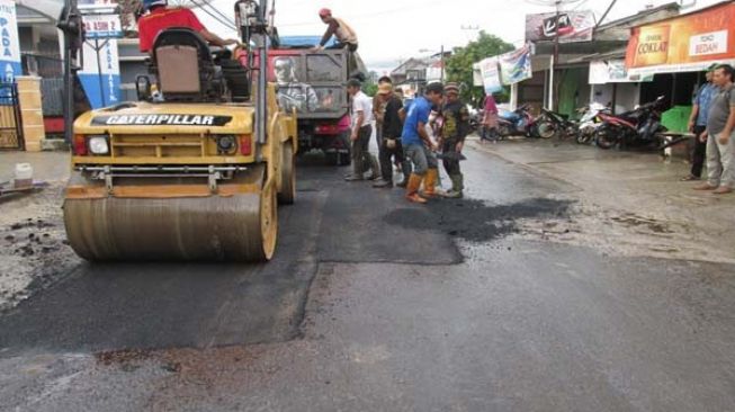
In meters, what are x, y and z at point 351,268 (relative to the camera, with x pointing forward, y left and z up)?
(5.72, 0.14, -0.55)

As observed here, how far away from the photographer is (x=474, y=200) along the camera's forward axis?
9.14 metres

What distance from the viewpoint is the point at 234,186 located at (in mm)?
5289

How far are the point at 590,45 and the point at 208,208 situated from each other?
21.0m

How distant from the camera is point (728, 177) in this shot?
9.13 meters

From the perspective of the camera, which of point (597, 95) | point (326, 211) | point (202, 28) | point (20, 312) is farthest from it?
point (597, 95)

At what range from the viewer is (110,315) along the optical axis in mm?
4527

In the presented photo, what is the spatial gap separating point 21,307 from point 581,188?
8187 millimetres

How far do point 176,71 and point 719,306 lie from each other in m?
4.88

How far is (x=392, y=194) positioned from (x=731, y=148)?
471 centimetres

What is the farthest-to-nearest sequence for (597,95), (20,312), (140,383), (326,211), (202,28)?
(597,95) > (326,211) > (202,28) > (20,312) > (140,383)

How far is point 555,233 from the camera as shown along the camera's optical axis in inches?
281

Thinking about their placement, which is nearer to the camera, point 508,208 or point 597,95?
point 508,208

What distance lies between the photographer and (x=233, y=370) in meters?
3.67

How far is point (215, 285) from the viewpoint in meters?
5.14

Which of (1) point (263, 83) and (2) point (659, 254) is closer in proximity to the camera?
(1) point (263, 83)

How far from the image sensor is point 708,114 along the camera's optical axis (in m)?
9.27

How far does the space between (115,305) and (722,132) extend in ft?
26.8

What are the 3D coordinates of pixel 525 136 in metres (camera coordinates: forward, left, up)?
(21.23, -5.16, 2.27)

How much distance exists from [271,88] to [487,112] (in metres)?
15.0

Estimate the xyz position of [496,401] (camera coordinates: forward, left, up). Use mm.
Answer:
(3334, -666, -1005)

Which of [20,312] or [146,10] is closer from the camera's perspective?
[20,312]

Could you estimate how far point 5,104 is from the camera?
603 inches
